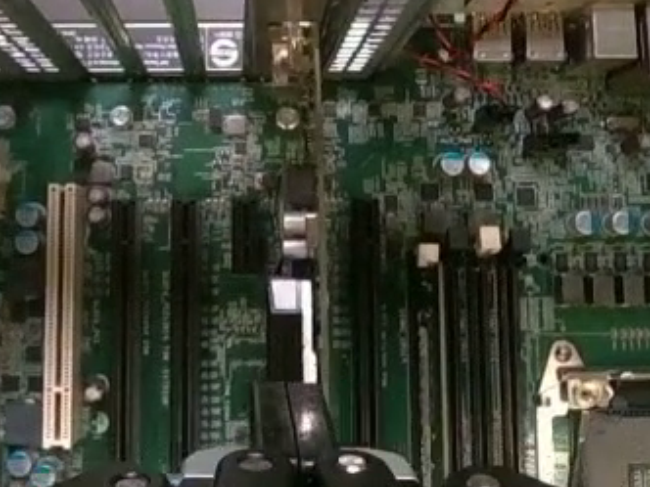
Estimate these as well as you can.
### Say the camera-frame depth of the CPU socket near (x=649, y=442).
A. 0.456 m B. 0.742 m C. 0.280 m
C.

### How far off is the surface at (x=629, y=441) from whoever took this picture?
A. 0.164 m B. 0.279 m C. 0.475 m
B.

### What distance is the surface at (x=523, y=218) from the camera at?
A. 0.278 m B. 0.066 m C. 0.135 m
A.

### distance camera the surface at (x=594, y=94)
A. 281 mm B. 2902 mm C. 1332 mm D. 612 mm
A.

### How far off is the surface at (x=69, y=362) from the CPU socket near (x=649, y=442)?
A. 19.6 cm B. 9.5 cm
A.

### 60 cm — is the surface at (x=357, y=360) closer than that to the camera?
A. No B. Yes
B.

